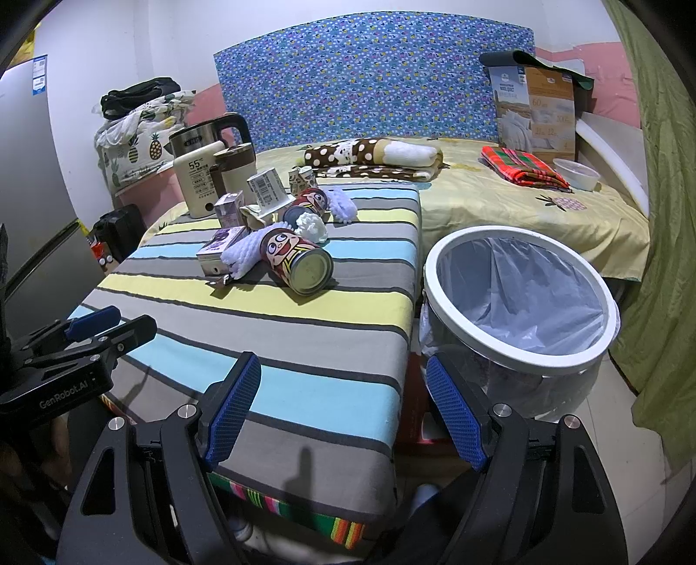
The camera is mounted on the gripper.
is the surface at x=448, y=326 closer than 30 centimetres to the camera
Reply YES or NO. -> YES
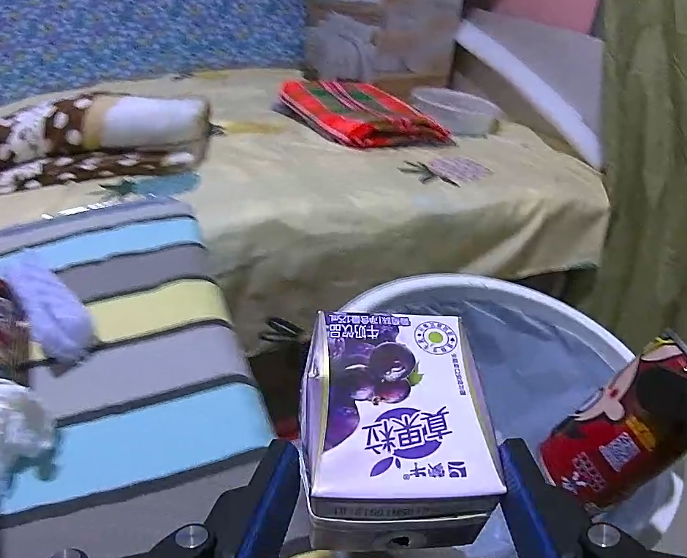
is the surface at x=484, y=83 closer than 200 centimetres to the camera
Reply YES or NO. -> YES
